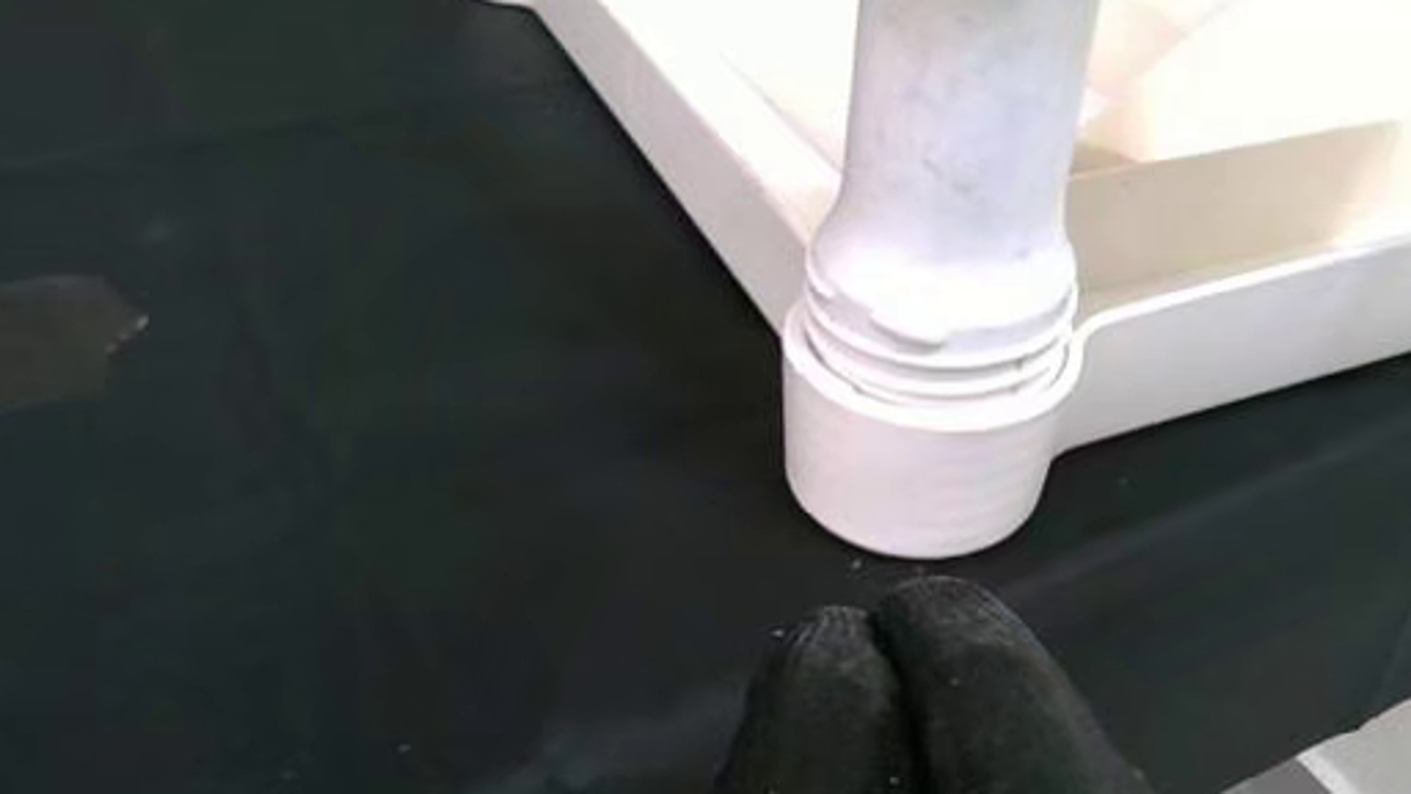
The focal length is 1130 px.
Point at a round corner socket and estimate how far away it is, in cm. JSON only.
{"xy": [902, 478], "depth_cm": 21.2}
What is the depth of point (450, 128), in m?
0.350
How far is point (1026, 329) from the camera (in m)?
0.198
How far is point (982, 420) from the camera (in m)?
0.203
